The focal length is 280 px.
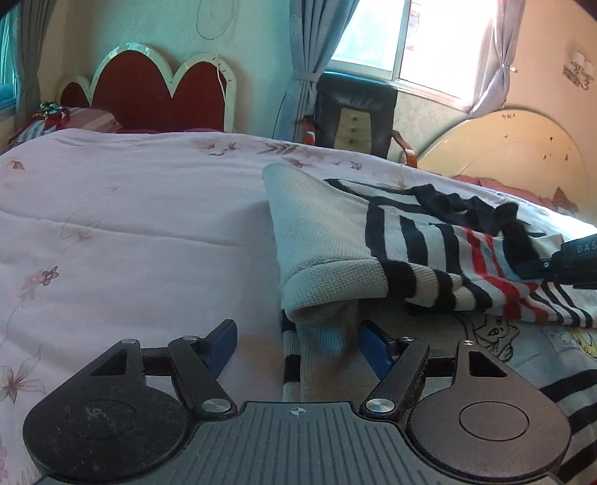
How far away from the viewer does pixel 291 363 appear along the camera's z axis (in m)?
0.15

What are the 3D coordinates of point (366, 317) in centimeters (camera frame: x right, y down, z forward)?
(4.3, 3.6, 16.8)

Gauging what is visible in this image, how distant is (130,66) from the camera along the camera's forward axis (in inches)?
47.35

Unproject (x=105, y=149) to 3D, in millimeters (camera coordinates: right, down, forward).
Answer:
(-339, -193, 377)

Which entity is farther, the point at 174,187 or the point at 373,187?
the point at 373,187

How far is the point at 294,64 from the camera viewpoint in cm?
120.6

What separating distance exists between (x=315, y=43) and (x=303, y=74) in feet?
0.62

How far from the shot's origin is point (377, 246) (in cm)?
21.4

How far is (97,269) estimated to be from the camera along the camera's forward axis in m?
0.18

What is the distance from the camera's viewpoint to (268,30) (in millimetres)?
1183

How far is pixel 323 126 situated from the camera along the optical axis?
1.39 m

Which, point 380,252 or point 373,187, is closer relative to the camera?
point 380,252

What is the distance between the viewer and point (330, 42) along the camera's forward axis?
1128mm

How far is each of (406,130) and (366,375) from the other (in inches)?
68.16

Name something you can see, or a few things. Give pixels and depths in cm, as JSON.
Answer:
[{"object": "red heart-shaped headboard", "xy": [149, 89], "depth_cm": 131.5}, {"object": "cream headboard", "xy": [503, 149], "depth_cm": 140.1}, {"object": "knit sweater", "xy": [328, 231], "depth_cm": 16.2}, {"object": "pink bedspread", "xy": [130, 223], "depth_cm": 23.0}, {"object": "black armchair", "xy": [355, 111], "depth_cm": 135.1}]

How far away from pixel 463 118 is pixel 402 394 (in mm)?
1934

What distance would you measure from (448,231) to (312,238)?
0.16 m

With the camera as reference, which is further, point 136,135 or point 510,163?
point 510,163
